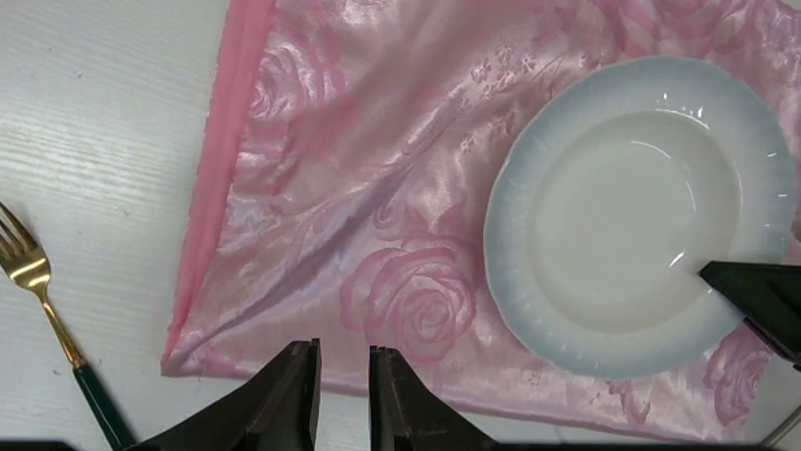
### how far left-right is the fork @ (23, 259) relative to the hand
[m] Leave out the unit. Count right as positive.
-0.197

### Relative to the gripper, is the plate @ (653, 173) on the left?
no

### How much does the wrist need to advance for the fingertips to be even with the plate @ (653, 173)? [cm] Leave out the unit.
21.7

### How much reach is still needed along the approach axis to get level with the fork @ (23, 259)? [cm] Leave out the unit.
13.5

